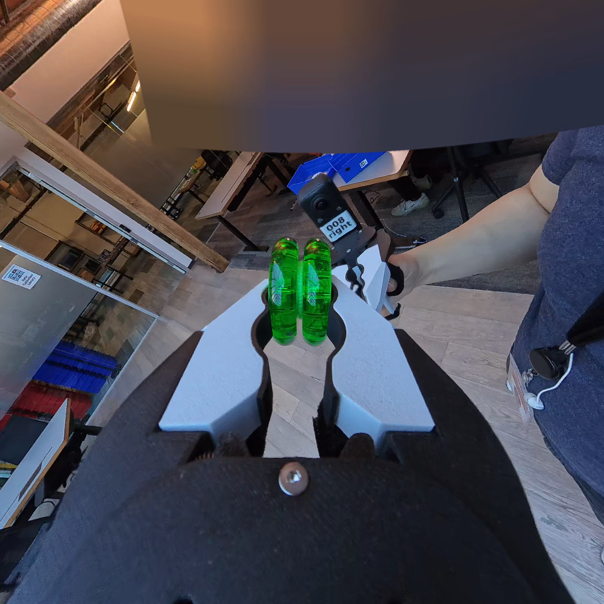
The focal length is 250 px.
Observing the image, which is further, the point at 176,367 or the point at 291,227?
the point at 291,227

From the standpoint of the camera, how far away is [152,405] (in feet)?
0.224

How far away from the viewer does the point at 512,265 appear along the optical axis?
345 millimetres

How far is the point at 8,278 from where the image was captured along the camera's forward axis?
315.6 centimetres

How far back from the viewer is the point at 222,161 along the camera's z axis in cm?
485.1

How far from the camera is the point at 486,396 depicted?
3.772ft

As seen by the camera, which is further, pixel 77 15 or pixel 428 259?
pixel 77 15

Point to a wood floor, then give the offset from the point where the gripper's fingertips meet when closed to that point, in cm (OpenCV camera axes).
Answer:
(457, 327), offset (84.2, 14.9, 121.5)

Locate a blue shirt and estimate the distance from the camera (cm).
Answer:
[572, 261], 21.9 cm

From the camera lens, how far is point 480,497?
51 mm

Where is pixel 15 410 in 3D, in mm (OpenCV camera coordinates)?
(-3914, 1485, 3463)

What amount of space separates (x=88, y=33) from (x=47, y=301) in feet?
11.678

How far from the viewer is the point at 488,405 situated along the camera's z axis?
113.1 cm

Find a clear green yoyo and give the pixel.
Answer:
(299, 291)

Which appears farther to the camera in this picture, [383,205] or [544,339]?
[383,205]

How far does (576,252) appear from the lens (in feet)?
0.700

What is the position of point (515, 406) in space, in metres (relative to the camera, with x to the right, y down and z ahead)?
(0.907, 0.445, 1.078)

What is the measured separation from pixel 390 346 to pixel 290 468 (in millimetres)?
51

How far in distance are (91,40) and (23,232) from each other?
10.053ft

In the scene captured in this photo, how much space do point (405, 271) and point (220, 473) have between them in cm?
30.9
